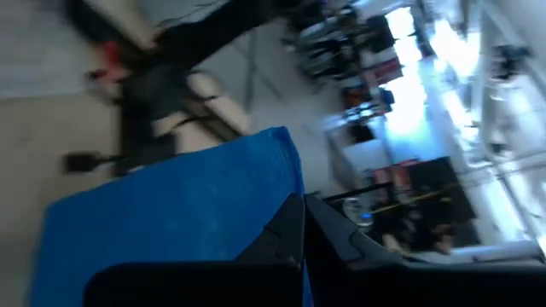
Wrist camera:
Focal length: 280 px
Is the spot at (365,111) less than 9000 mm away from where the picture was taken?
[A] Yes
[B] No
A
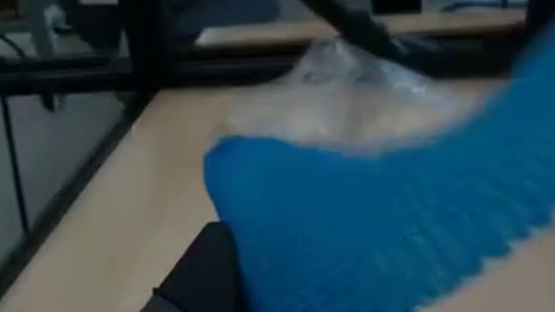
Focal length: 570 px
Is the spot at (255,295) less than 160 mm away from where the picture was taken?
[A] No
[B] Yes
B
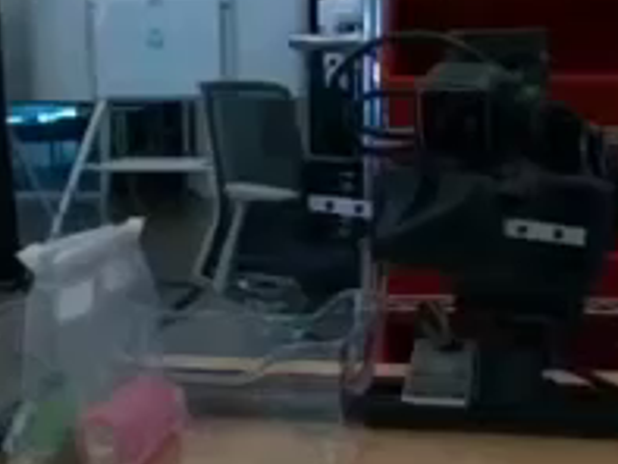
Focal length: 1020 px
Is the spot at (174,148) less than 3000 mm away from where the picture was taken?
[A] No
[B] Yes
A
